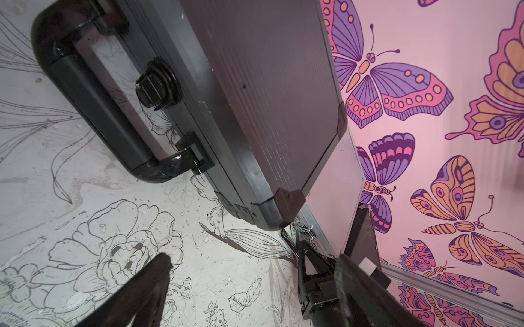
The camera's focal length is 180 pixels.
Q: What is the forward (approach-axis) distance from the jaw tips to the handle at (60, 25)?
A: 8.8 centimeters forward.
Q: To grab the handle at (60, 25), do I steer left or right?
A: Should be left.
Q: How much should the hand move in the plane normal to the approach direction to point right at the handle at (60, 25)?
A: Move 13.1 centimeters left and 10.9 centimeters up.
